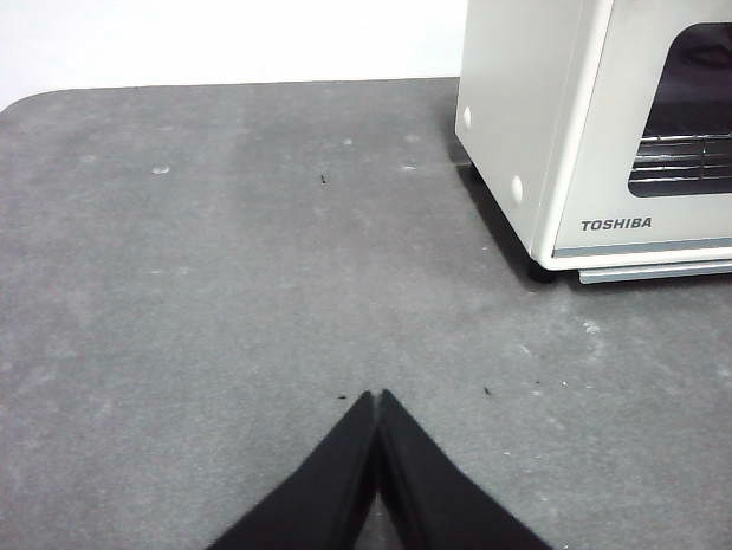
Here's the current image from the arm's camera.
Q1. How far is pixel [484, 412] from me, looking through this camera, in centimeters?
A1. 26.4

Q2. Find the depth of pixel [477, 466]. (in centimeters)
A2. 23.9

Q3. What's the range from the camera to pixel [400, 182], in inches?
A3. 18.4

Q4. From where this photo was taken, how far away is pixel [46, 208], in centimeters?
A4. 43.1

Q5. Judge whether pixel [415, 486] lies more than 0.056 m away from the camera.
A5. yes

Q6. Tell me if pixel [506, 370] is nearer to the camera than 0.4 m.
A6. yes

